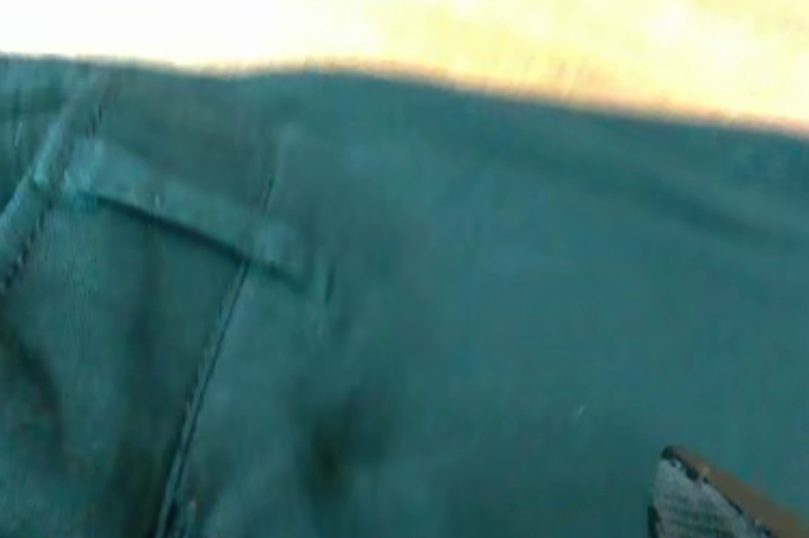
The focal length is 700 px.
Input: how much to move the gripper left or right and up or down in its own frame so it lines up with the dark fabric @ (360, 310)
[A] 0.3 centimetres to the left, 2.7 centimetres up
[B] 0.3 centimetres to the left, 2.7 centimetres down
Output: [B] 0.3 centimetres to the left, 2.7 centimetres down
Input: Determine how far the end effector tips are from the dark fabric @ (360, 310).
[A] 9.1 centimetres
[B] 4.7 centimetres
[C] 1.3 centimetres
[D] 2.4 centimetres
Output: [A] 9.1 centimetres
